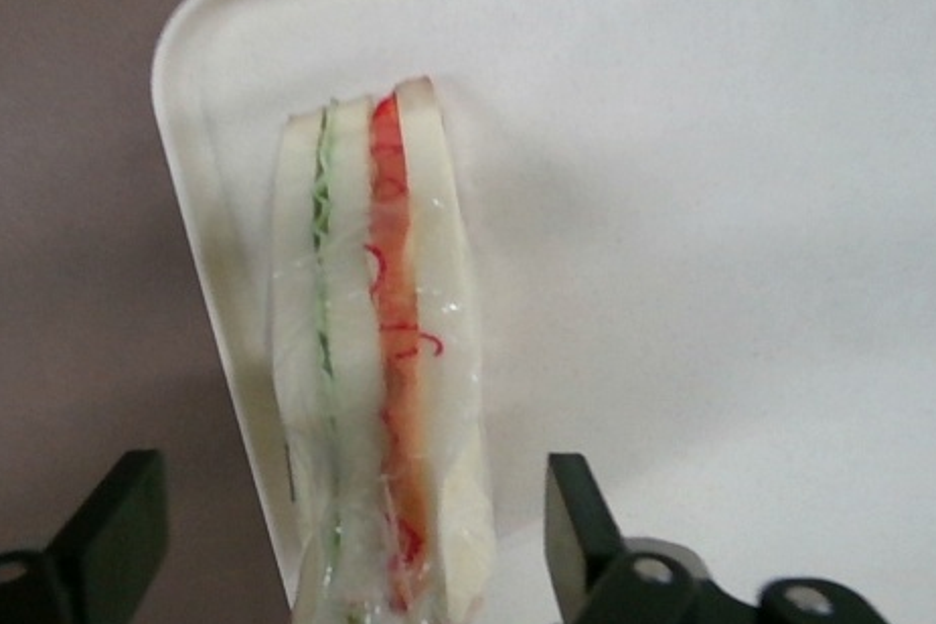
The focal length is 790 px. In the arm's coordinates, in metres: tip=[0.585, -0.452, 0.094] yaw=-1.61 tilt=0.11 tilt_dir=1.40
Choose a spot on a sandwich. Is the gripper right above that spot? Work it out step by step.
Sandwich: at (383, 375)
Spot straight below the gripper: (374, 437)
Offset right in the picture: about 0.001 m
Offset up in the picture: about 0.013 m
Picture right, in the arm's axes = (cos(yaw), sin(yaw)) = (cos(-1.61), sin(-1.61)) = (-0.039, -0.999)
Picture up, in the arm's axes = (-sin(yaw), cos(yaw)) = (0.999, -0.039)
Move = offset right * picture right + offset up * picture up = 0.001 * (-0.039, -0.999) + 0.013 * (0.999, -0.039) = (0.013, -0.002) m
Target = tip + move = (0.585, -0.452) + (0.013, -0.002) = (0.598, -0.454) m
Distance to move = sqrt(0.013^2 + (-0.002)^2) = 0.013 m
Lined up (within 0.02 m)? 0.013 < 0.02, so yes
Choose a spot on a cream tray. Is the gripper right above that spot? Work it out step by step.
Cream tray: at (738, 132)
Spot straight below the gripper: (374, 437)
Offset right in the picture: about 0.097 m
Offset up in the picture: about 0.067 m
Picture right, in the arm's axes = (cos(yaw), sin(yaw)) = (cos(-1.61), sin(-1.61)) = (-0.039, -0.999)
Picture up, in the arm's axes = (-sin(yaw), cos(yaw)) = (0.999, -0.039)
Move = offset right * picture right + offset up * picture up = 0.097 * (-0.039, -0.999) + 0.067 * (0.999, -0.039) = (0.063, -0.100) m
Target = tip + move = (0.585, -0.452) + (0.063, -0.100) = (0.648, -0.552) m
Distance to move = sqrt(0.063^2 + (-0.100)^2) = 0.118 m
Lined up (within 0.02 m)? 0.118 >= 0.02, so no
